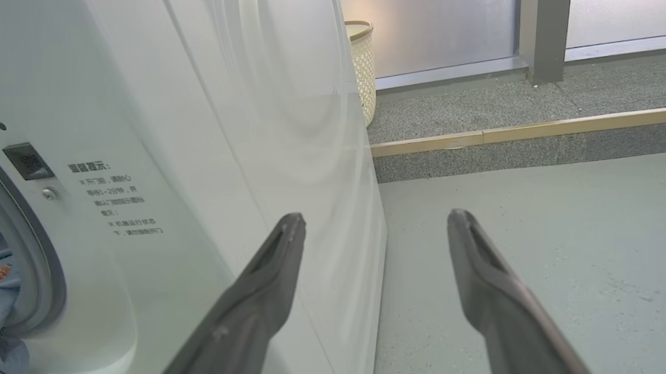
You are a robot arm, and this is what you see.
(1) Is the spot at pixel (270, 324) nearer to the camera than the spot at pixel (29, 274), or the other way round?
Solution: the spot at pixel (270, 324)
(2) I'm trying to tell which is farther from the camera, the spot at pixel (215, 94) or the spot at pixel (163, 181).
Solution: the spot at pixel (215, 94)
(3) Give the depth of the spot at pixel (122, 198) relative to the camera. [centimetres]
Solution: 20.6 centimeters
(4) Report the depth value at the spot at pixel (94, 12). [centimetres]
Solution: 15.4 centimeters
(5) Can you tell how far the spot at pixel (88, 19) is from the camera (centimetres)?
Solution: 15.4 centimeters
(6) Distance from the spot at pixel (122, 198) to the spot at pixel (270, 324) (centimetres)?
Solution: 15.8 centimeters
